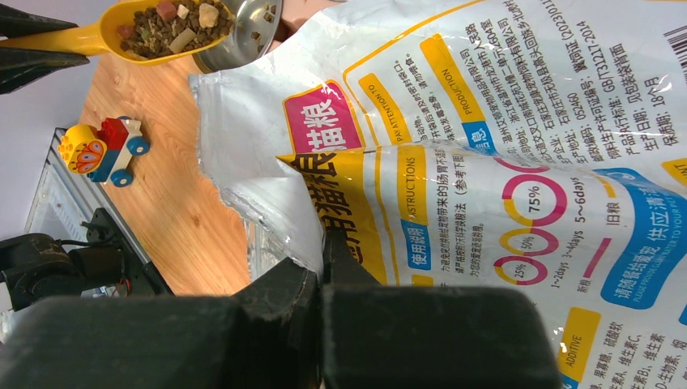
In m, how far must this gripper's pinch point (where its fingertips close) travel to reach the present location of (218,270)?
0.339

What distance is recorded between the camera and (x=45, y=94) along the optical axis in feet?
1.981

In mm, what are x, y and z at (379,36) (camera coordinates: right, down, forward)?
(17, -68, 151)

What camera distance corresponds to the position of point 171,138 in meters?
0.482

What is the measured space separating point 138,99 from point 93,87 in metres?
0.137

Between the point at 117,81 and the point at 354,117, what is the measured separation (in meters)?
0.550

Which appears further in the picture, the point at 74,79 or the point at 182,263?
the point at 74,79

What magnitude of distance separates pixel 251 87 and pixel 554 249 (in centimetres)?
14.9

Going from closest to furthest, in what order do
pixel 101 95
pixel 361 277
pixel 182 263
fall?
pixel 361 277 → pixel 182 263 → pixel 101 95

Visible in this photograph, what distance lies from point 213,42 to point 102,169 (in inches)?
11.43

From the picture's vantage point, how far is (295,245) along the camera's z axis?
0.103 m

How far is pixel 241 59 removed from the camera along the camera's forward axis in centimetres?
39.1

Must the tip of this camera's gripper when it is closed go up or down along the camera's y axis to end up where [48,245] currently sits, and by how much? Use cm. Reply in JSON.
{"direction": "down", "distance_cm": 5.1}

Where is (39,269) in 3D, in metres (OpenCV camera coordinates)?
(-0.366, 0.094, 0.419)

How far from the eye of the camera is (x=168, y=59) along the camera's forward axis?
13.54 inches

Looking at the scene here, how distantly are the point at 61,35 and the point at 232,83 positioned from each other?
260 mm

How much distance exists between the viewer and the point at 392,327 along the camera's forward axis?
0.032 metres

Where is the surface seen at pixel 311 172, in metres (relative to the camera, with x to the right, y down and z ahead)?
(-0.011, -0.008, 0.136)

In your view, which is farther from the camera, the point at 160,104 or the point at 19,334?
the point at 160,104

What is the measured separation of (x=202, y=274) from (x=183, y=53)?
273 mm

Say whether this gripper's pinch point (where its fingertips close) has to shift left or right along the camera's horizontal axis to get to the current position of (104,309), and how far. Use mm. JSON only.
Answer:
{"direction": "left", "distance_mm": 17}

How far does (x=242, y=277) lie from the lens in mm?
421

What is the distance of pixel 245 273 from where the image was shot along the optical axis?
418 mm

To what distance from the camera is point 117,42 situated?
0.336m

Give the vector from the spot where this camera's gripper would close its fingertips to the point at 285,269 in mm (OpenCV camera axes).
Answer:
(-9, 4, -51)

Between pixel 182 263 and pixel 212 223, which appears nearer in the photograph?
pixel 212 223

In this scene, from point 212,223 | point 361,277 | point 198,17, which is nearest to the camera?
point 361,277
